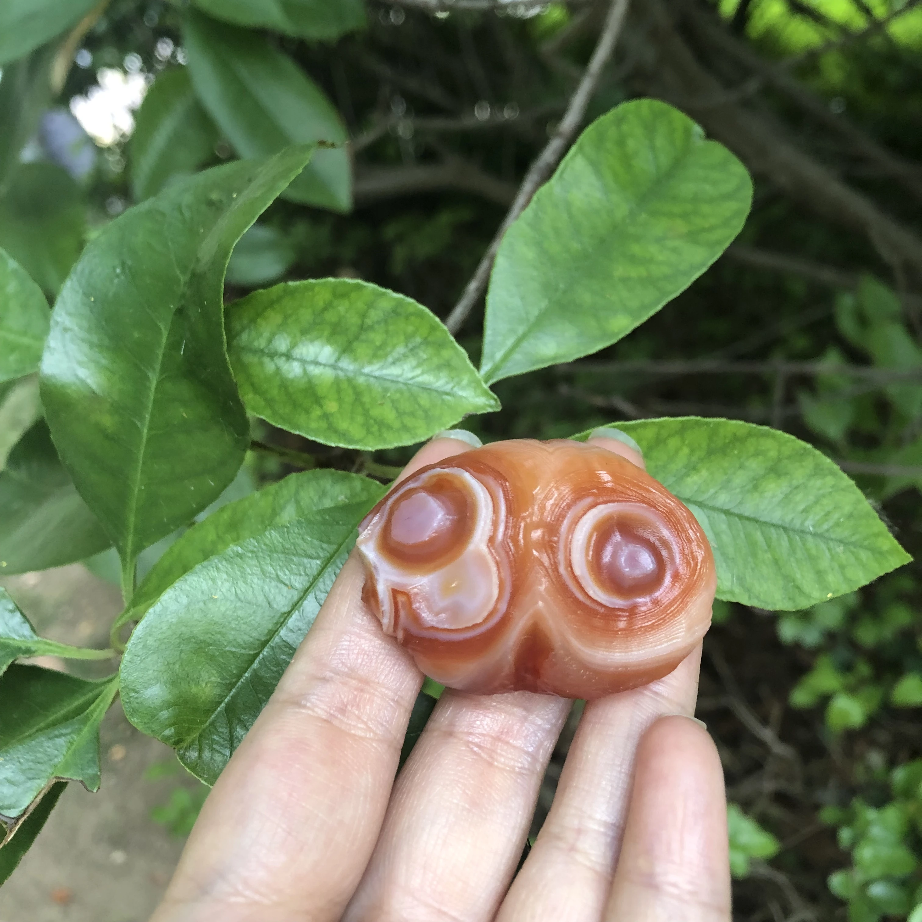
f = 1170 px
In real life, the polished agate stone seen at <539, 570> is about 52 mm long.
